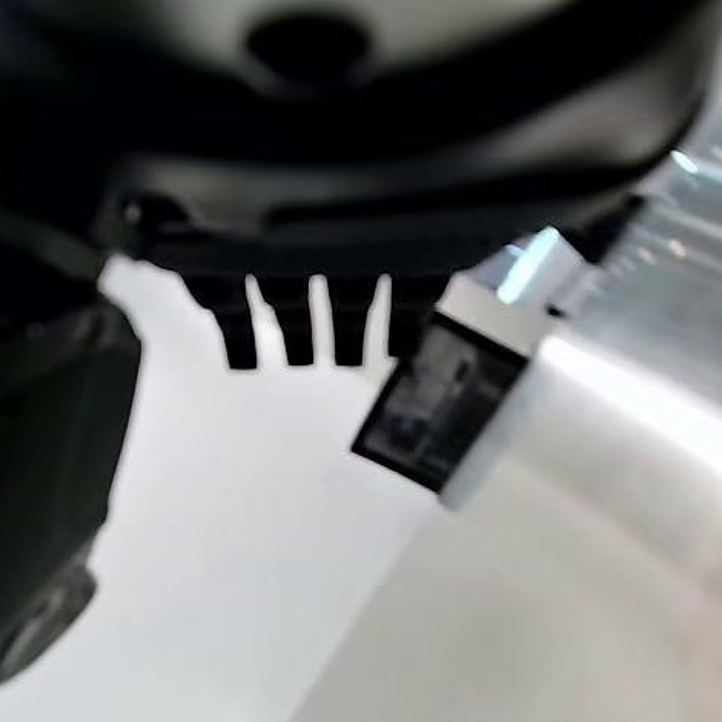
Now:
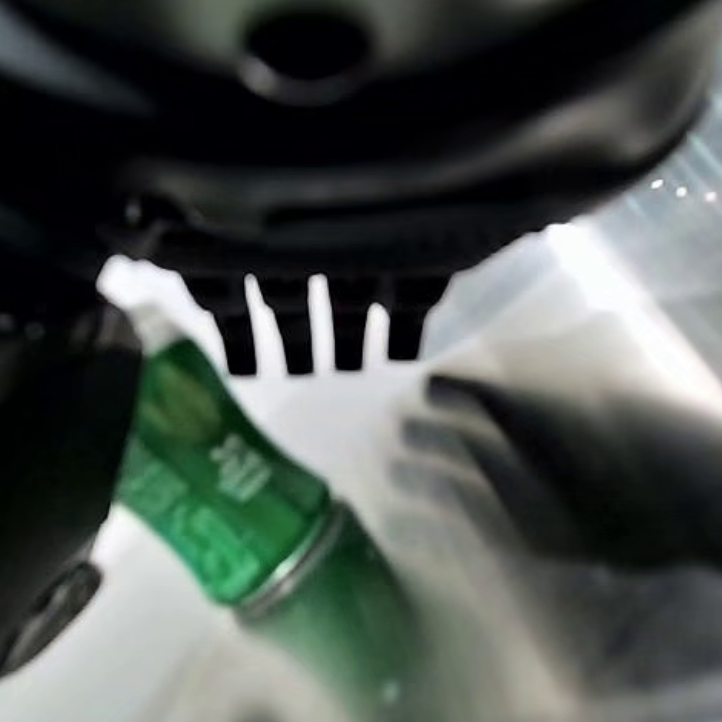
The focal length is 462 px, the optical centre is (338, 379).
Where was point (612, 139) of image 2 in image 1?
on the gripper
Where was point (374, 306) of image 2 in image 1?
on the gripper
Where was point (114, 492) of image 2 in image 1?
on the gripper
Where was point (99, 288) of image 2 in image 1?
on the gripper
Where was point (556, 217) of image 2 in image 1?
on the gripper
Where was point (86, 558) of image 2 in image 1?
on the gripper
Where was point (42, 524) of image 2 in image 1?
on the gripper
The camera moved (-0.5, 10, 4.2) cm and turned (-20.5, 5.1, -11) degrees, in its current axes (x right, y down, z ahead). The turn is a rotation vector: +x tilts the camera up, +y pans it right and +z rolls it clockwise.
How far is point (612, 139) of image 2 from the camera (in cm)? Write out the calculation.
Match in image 1: it moves with the camera, so can't triangulate
Estimated depth ≈ 5.2 cm
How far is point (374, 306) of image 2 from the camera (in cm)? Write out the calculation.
Match in image 1: it moves with the camera, so can't triangulate
Estimated depth ≈ 10.5 cm
